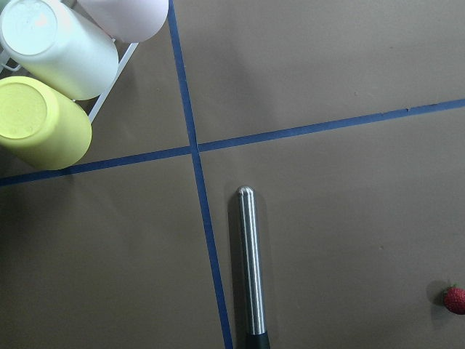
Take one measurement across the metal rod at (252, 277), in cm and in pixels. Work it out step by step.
Physical span ≈ 17.3 cm
Opposite edges: (244, 186), (257, 334)
Span in pixels = √((257 − 244)² + (334 − 186)²) = 149 px
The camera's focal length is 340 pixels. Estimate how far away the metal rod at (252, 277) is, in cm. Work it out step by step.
Depth = focal length × physical span ÷ span in pixels = 340 × 17.3 ÷ 149 = 39.5 cm
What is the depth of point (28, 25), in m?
0.25
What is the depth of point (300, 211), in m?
0.41
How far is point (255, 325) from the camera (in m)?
0.40
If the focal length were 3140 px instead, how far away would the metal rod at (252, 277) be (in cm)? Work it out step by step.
Depth = focal length × physical span ÷ span in pixels = 3140 × 17.3 ÷ 149 = 364.6 cm
